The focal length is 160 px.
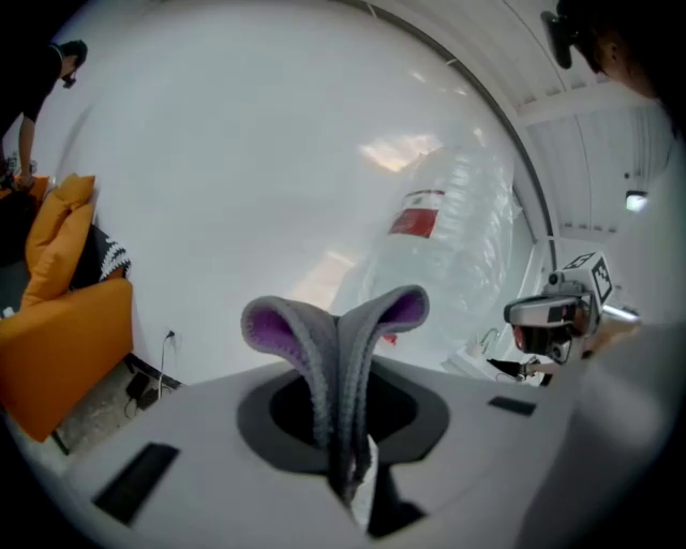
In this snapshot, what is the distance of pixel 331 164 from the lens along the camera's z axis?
1.724 feet

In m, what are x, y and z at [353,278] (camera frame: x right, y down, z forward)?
(0.038, 0.016, 0.629)

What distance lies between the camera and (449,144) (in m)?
0.643

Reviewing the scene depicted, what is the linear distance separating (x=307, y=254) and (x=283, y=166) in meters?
0.327

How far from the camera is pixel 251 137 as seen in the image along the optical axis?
0.431m

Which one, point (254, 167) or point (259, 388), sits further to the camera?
point (254, 167)

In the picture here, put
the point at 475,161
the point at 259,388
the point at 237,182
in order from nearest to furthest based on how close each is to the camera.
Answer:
the point at 259,388 → the point at 475,161 → the point at 237,182

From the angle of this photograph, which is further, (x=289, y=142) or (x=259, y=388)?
(x=289, y=142)

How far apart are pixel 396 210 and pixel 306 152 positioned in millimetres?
415

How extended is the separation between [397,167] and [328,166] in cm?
29.5

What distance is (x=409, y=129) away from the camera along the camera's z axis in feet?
1.882

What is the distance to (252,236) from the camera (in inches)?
19.96

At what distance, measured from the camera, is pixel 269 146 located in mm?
457

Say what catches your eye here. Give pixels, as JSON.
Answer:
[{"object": "cloth", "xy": [333, 343]}, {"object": "bottle", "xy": [446, 251]}]

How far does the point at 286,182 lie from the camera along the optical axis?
1.642ft

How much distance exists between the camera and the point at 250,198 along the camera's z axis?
48.3 cm

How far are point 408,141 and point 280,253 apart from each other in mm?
748

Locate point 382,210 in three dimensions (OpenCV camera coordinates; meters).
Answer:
(0.154, -0.254, 0.610)
